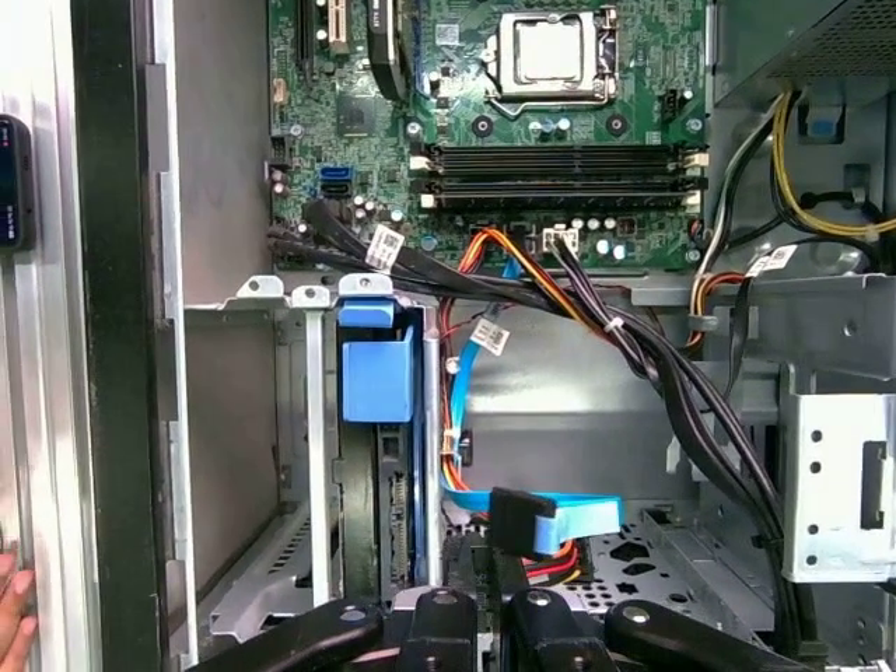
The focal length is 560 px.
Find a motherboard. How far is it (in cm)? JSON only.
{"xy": [539, 119], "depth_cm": 30.8}
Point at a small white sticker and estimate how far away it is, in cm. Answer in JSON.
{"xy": [490, 335], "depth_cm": 27.9}
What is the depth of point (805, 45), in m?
0.243
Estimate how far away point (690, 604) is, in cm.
23.7
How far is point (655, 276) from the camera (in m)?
0.320
